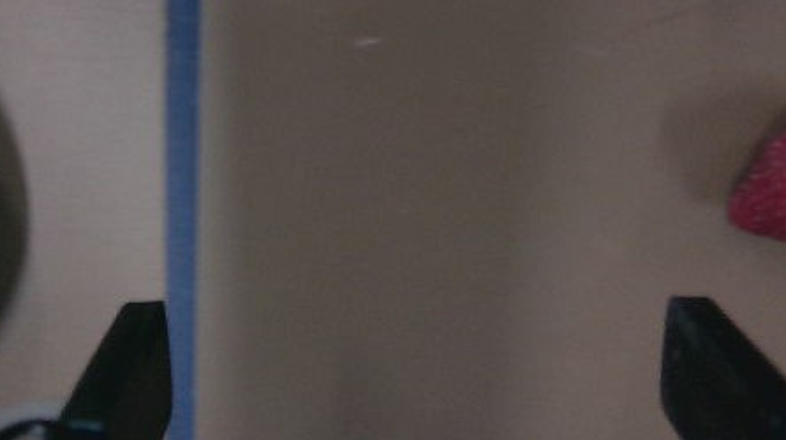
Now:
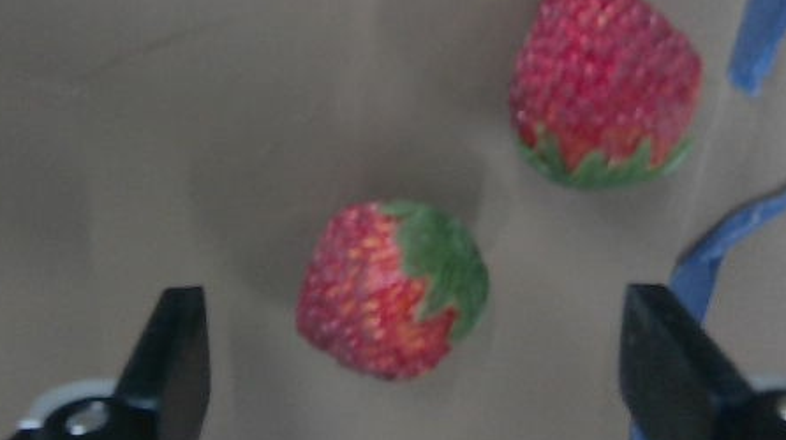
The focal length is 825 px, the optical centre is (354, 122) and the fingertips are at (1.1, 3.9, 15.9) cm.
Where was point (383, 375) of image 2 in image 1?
out of view
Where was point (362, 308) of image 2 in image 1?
out of view
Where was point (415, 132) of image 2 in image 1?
out of view
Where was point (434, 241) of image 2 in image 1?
out of view
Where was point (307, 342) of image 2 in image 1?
[734, 225]
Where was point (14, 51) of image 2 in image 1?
[567, 28]
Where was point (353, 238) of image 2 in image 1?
out of view
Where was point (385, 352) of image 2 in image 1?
out of view
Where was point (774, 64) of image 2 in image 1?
out of view
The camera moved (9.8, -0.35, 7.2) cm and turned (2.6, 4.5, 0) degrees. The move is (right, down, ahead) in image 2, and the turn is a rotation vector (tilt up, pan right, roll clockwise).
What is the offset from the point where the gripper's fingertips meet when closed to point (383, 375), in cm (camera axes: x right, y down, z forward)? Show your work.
Same point in image 1: out of view, so can't triangulate
Depth ≈ 14.4 cm
Right of the camera = (x − centre x) × depth ÷ focal length = (383 − 354) × 14.4 ÷ 825 = 0.5 cm
Down from the camera = (y − centre y) × depth ÷ focal length = (375 − 122) × 14.4 ÷ 825 = 4.4 cm
Offset = (right, down, depth) − fingertips = (0.5, 4.4, 14.4) − (1.1, 3.9, 15.9) = (-0.6, 0.5, -1.5) cm
Between the fingers? yes
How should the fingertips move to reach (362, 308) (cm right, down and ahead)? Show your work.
Same point in image 1: out of view, so can't triangulate
Depth ≈ 13.9 cm
Right of the camera = (x − centre x) × depth ÷ focal length = (362 − 354) × 13.9 ÷ 825 = 0.1 cm
Down from the camera = (y − centre y) × depth ÷ focal length = (308 − 122) × 13.9 ÷ 825 = 3.1 cm
Offset = (right, down, depth) − fingertips = (0.1, 3.1, 13.9) − (1.1, 3.9, 15.9) = (-1.0, -0.8, -2.0) cm
Between the fingers? maybe
